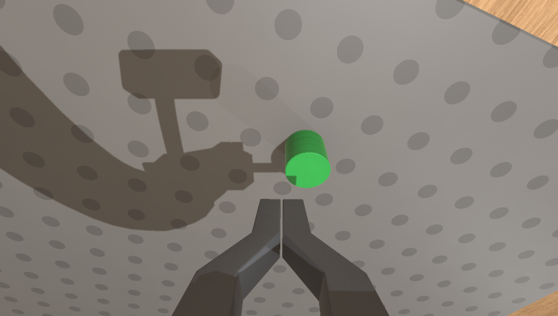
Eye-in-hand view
Q: What distance separates the cylinder from the camera? Use a full sentence.
A: The z-distance from the camera to the cylinder is 8.1 inches.
Q: Along the gripper's forward direction, how far do the fingertips have left to the spot at pixel (311,85)? Use a full sentence.
A: The spot at pixel (311,85) lies ahead of the gripper tips, along the gripper axis, by 4.9 inches.
Q: Does the extended centerline of the gripper come within 1.6 inches of the spot at pixel (380,40)?
A: no
Q: L/R offset to the cylinder from the tips? Use a full sentence.
A: Laterally, the cylinder lies away from the gripper tips by 0.8 inches to the right.
